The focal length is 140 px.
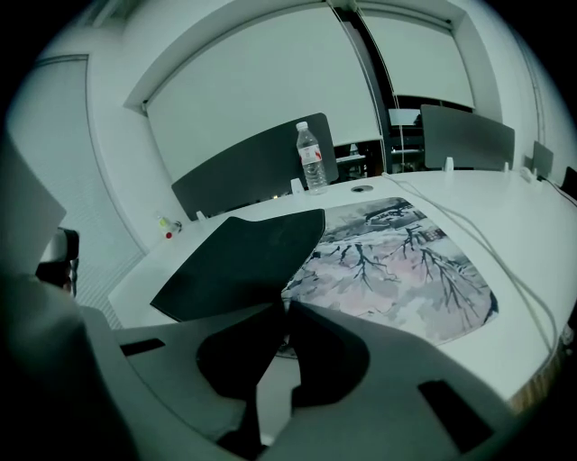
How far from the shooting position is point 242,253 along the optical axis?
216 mm

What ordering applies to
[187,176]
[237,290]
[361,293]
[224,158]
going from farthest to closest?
[187,176], [224,158], [237,290], [361,293]

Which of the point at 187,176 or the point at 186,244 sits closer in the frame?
the point at 186,244

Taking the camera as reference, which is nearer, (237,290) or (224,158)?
(237,290)

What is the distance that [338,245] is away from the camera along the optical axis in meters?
0.208

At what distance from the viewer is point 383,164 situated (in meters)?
0.574

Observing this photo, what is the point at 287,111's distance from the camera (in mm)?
495

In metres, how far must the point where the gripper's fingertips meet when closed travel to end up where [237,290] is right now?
0.076

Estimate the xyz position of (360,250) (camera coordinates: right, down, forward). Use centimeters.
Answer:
(10.4, 2.5, 18.2)

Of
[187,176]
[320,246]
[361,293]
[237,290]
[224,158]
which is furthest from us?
[187,176]

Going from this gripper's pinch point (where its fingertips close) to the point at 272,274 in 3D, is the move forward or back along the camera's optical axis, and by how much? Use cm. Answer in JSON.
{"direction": "forward", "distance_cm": 5.7}

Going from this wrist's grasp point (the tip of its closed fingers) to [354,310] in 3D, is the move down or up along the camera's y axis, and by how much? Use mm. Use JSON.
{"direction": "down", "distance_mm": 24}

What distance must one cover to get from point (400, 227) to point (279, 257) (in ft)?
0.672

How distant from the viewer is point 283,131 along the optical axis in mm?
397

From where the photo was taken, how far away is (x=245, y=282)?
16.3cm

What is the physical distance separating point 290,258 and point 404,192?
343 millimetres

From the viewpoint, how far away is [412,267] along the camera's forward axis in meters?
0.127

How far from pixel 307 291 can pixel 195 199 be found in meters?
0.717

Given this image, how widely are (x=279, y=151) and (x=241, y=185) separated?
0.692ft

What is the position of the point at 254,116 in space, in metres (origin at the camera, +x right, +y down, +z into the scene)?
(-0.157, -0.554, 0.521)

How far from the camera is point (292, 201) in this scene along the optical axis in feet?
1.499

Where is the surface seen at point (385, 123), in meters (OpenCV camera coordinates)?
(0.463, -0.521, 0.460)

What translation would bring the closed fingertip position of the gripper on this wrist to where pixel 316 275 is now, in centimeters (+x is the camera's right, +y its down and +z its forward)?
(4.5, 0.2, 6.7)

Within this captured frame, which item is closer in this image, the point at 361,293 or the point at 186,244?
the point at 361,293

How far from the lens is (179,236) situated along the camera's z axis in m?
0.591

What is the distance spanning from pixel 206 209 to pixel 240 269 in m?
0.594

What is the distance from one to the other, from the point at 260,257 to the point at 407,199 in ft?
1.116
